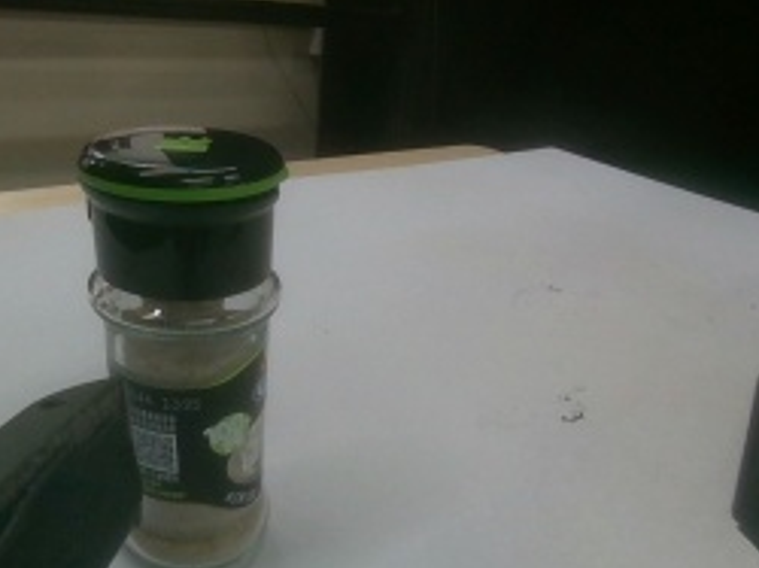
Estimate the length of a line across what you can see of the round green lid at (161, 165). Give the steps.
Actual span: about 3.9 cm
Endpoints: (80, 165), (283, 165)
Apparent span = 283 - 80 = 203 px
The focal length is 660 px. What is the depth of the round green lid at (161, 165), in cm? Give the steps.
Depth = focal length * actual span / apparent span = 660 * 3.9 / 203 = 12.7 cm
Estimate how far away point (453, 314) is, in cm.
33.4
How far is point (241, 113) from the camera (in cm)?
170.5
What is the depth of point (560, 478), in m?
0.23
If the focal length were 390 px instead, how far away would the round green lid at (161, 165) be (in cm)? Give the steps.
Depth = focal length * actual span / apparent span = 390 * 3.9 / 203 = 7.5 cm
